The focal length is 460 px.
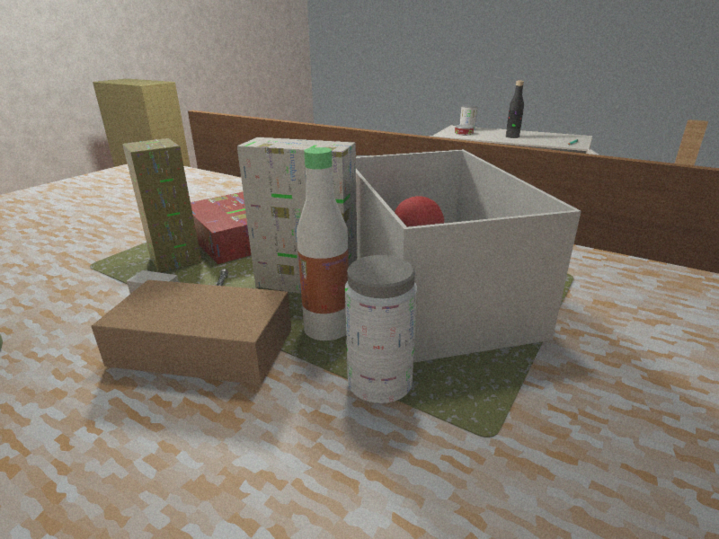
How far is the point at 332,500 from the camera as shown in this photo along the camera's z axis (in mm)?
385

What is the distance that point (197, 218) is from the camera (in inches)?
31.70

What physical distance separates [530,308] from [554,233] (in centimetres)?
9.6

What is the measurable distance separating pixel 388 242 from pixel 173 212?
386 millimetres

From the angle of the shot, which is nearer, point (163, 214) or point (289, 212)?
point (289, 212)

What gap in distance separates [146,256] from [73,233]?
22.2 centimetres

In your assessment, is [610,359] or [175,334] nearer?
[175,334]

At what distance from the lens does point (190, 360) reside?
510mm

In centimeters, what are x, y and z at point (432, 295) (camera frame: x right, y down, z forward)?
(8.0, 2.8, 50.3)

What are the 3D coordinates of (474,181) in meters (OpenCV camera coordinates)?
(0.180, -0.139, 0.725)

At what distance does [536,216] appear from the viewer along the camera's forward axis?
1.603 ft

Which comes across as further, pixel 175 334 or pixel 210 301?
pixel 210 301

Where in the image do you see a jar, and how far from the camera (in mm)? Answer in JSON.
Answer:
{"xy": [380, 327], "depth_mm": 431}

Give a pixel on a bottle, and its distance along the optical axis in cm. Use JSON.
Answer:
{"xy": [322, 251], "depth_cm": 52.4}

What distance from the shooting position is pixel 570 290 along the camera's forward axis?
688 mm

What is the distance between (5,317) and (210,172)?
0.731 m

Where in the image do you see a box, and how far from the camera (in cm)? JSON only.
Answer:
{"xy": [164, 203], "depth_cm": 71.0}

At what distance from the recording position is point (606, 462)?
1.364ft

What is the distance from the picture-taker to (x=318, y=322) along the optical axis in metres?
0.570

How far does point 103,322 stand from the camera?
1.703ft
